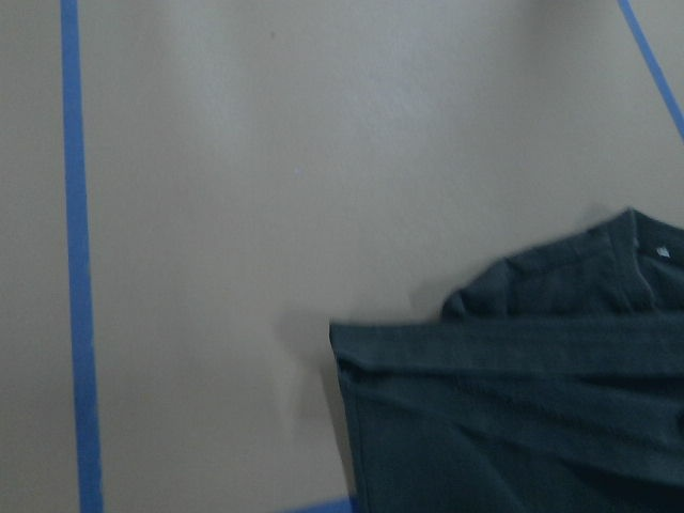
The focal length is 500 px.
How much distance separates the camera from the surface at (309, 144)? Around 29.9 centimetres
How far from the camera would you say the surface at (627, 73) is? Around 36.7 centimetres
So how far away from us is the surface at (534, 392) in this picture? Around 26.4 centimetres
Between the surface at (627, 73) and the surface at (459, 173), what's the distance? Around 17.1 centimetres
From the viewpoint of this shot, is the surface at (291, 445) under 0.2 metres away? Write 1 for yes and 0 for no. 0
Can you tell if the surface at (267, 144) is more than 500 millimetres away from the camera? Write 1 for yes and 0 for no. 0
